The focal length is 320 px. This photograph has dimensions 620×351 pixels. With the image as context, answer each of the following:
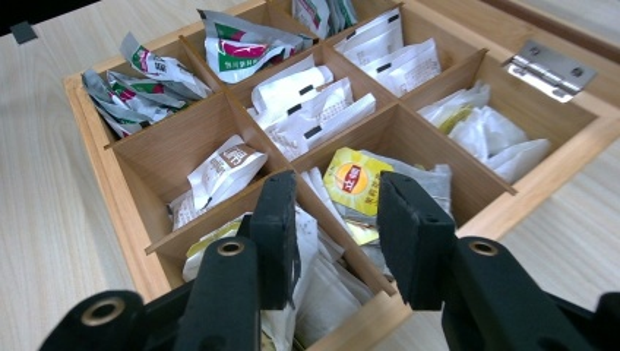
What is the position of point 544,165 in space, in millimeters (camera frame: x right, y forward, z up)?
(105, 141, 4)

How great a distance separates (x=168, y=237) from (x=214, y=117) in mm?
84

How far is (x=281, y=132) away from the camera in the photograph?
183mm

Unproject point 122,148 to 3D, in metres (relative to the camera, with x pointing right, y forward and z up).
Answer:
(-0.100, 0.169, 0.014)

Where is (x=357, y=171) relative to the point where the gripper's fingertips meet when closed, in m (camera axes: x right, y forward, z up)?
(0.015, 0.046, 0.008)

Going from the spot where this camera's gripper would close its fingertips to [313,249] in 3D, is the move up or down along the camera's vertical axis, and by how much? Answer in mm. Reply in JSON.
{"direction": "down", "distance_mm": 24}

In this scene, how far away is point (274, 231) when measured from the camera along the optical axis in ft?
0.233

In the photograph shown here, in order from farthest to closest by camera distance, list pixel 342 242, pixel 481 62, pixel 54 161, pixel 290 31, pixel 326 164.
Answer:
pixel 54 161 → pixel 290 31 → pixel 481 62 → pixel 326 164 → pixel 342 242

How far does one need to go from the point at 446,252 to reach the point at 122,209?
0.450 feet

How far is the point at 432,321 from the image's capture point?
17.7 cm

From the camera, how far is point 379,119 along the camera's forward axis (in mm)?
166

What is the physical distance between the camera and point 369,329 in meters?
0.110

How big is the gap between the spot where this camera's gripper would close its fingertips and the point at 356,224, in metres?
0.048

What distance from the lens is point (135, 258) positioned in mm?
131

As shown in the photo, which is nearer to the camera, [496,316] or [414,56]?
[496,316]

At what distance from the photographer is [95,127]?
175mm

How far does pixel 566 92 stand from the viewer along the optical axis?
16.6 centimetres

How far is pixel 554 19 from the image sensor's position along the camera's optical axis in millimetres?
171

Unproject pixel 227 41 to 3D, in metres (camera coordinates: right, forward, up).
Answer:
(-0.056, 0.218, 0.092)

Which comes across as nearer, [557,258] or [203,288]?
[203,288]

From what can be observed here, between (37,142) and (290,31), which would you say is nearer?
(290,31)

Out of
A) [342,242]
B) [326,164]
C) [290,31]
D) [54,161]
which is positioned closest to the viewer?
[342,242]

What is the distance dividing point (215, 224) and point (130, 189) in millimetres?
49

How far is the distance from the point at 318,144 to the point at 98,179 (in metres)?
0.110

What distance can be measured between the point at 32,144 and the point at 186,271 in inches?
9.58

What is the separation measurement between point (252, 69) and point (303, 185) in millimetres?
105

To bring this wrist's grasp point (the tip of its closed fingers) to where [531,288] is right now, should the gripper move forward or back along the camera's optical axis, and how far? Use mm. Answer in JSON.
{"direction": "back", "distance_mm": 56}
